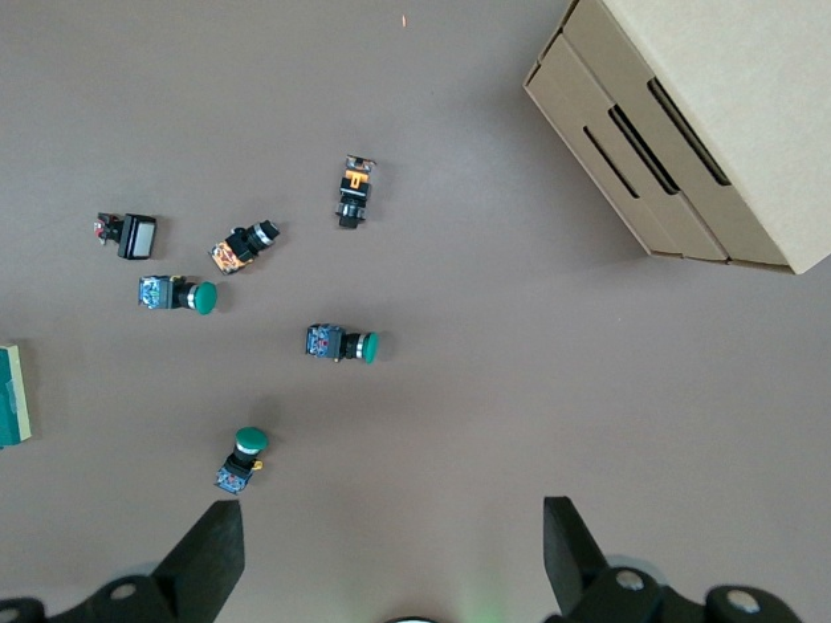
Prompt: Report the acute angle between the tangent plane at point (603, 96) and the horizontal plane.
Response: About 90°

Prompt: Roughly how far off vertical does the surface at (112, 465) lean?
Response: About 90°

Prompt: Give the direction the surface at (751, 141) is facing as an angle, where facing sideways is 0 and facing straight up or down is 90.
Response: About 90°

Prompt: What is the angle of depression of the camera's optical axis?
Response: About 80°

